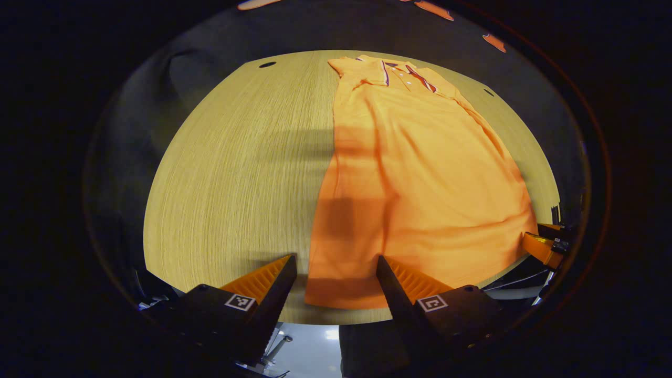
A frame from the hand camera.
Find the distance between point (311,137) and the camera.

Estimated at 20.1 cm.

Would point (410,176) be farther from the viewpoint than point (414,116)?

No.

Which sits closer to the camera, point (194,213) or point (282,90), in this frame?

Point (194,213).

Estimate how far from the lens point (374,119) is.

20.8 cm, roughly.

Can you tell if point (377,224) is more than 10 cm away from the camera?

Yes.

